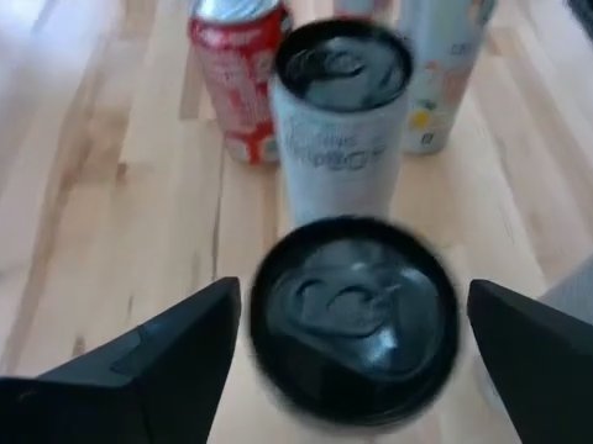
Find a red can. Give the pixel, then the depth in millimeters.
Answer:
(239, 74), 245 millimeters

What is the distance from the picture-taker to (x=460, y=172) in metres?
0.309

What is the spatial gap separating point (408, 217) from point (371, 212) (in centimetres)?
11.1

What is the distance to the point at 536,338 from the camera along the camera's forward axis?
75mm

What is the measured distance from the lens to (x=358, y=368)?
0.299 feet

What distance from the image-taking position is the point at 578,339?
0.067 meters

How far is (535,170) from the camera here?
1.002 feet

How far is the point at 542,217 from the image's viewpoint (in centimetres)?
28.2

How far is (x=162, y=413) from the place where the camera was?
0.215 feet

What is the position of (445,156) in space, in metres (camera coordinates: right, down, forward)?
(0.121, -0.054, 0.319)

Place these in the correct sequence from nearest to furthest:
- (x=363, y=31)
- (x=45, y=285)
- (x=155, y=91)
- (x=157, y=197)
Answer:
(x=363, y=31) < (x=45, y=285) < (x=157, y=197) < (x=155, y=91)

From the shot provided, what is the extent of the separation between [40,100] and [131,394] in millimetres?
417

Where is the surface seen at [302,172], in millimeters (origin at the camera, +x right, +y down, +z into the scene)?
(3, -21, 169)

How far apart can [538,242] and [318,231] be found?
0.758ft

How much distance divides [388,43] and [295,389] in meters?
0.130

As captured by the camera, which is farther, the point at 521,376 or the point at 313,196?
the point at 313,196

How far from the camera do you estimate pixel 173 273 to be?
11.02 inches

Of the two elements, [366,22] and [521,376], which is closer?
[521,376]
